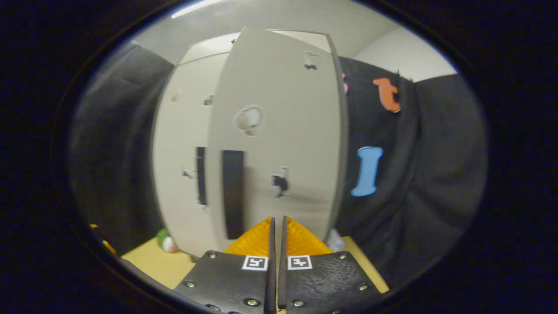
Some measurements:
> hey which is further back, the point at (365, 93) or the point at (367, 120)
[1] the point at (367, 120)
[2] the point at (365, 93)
2
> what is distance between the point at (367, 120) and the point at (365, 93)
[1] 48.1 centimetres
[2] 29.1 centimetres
2
